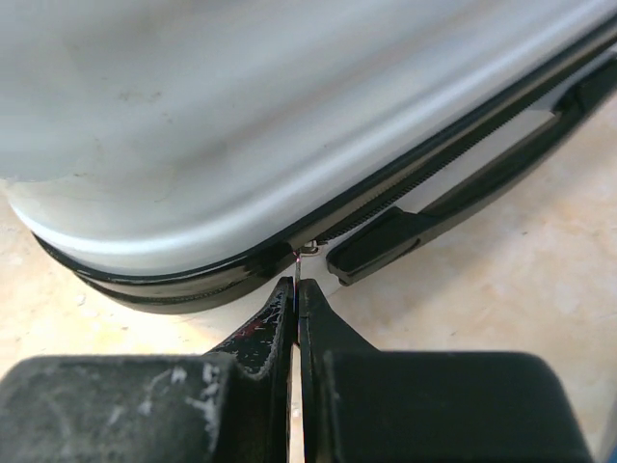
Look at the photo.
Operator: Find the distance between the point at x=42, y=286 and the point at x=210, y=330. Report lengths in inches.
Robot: Somewhere around 5.4 inches.
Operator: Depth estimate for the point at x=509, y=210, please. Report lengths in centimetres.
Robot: About 26.8 centimetres.
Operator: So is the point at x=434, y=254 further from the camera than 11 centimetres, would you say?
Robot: yes
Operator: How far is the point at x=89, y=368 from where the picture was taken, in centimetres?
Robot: Looks like 3.3 centimetres.
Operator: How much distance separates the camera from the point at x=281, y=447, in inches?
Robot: It's 2.7 inches away.
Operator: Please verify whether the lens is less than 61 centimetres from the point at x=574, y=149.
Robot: yes
